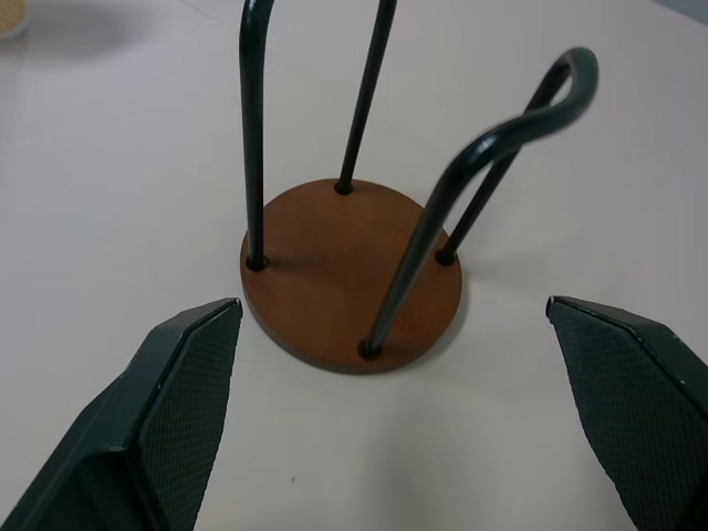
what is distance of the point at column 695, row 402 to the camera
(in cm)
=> Roughly 6.1 centimetres.
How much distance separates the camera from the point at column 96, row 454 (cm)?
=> Estimated at 5.5 centimetres.
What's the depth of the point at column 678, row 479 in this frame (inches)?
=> I'd say 2.5 inches.
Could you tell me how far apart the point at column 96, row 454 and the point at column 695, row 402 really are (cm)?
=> Around 8.1 centimetres.
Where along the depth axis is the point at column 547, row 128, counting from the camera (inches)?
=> It's 3.6 inches away.
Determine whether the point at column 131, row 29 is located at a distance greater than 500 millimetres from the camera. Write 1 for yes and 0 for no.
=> 0
